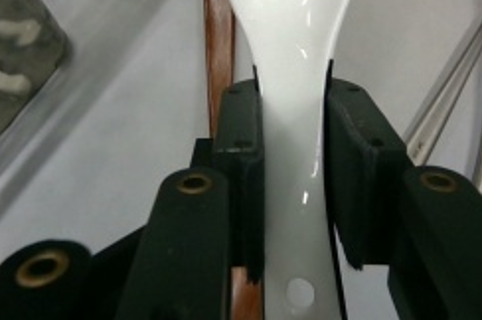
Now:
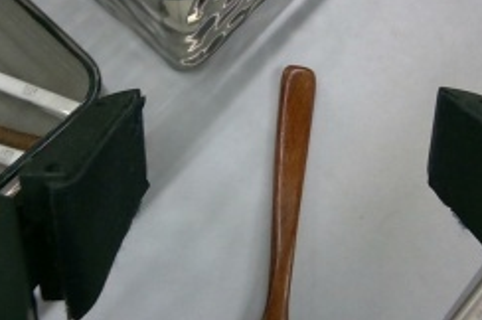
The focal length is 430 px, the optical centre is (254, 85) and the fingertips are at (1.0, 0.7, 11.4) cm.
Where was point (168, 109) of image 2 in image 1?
[102, 21]
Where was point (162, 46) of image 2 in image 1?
out of view
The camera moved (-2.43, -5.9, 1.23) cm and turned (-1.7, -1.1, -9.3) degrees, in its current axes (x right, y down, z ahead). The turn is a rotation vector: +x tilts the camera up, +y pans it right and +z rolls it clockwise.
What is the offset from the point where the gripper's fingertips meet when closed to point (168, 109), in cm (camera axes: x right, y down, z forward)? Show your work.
Same point in image 1: (102, 21)
Lens distortion: small
Without the rotation = (102, 21) rotated by (1.7, 1.1, 9.3) degrees = (124, -15)
Disparity in y = -15 - 109 = -124 px
Pixels from centre = -15 - 85 = -100 px
Depth = (focal length × move down - pixels from centre × move ahead) / disparity = (430 × (-5.9) - (-100) × 1.23) / (-124) = (-2537 - (-123)) / (-124) = -2414 / (-124) = 19.5 cm
Right of the camera = (x - centre x) × depth / focal length = (168 - 254) × 19.5 / 430 = -3.9 cm
Down from the camera = (y - centre y) × depth / focal length = (109 - 85) × 19.5 / 430 = 1.1 cm
From the fingertips = (right, down, depth) - fingertips = (-3.9, 1.1, 19.5) - (1.0, 0.7, 11.4) = (-4.9, 0.4, 8.1) cm
Between the fingers? no
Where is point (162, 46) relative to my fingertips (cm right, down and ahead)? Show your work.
Same point in image 1: out of view, so can't triangulate
Estimated depth ≈ 18.2 cm
Right of the camera = (x - centre x) × depth / focal length = (162 - 254) × 18.2 / 430 = -3.9 cm
Down from the camera = (y - centre y) × depth / focal length = (46 - 85) × 18.2 / 430 = -1.7 cm
From the fingertips = (right, down, depth) - fingertips = (-3.9, -1.7, 18.2) - (1.0, 0.7, 11.4) = (-4.9, -2.4, 6.8) cm
Between the fingers? no
